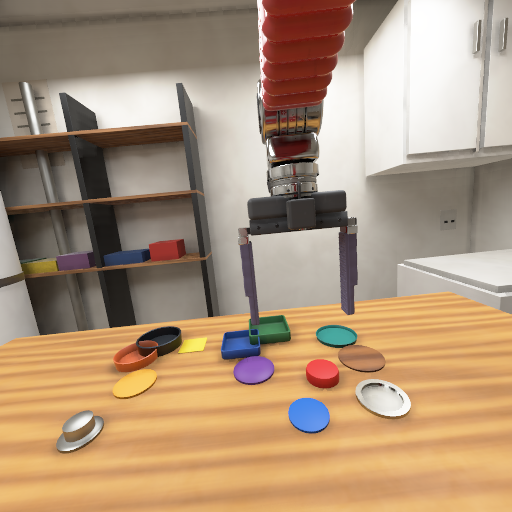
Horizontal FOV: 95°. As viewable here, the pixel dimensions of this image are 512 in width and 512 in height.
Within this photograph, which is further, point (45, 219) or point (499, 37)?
point (45, 219)

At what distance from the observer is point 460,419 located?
374 millimetres

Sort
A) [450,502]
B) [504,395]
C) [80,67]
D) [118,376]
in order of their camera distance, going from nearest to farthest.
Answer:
[450,502], [504,395], [118,376], [80,67]

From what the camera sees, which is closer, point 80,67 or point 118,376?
point 118,376

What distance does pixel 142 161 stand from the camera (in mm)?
1837

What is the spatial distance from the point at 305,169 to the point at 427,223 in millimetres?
2237

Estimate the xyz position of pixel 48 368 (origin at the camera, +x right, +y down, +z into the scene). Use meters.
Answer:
(-0.557, 0.302, 0.631)

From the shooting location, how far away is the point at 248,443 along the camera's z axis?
369mm

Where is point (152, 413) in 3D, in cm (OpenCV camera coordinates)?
(-19.6, 29.9, 44.6)

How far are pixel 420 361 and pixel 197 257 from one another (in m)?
1.434

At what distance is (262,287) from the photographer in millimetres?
2048

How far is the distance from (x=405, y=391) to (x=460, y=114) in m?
1.695

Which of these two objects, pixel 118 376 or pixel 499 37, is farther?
pixel 499 37

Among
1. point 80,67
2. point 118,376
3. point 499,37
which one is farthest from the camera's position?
point 80,67

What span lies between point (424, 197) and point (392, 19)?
4.068 feet

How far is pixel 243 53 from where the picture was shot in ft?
5.715

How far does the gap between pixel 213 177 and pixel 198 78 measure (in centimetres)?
71.6

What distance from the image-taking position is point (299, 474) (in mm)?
318

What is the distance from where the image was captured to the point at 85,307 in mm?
2011

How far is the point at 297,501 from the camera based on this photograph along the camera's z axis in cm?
28.9

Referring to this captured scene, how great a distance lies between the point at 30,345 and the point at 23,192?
5.598ft

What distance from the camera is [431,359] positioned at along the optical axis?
520mm

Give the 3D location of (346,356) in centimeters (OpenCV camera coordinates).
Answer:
(21.2, 23.6, 55.1)
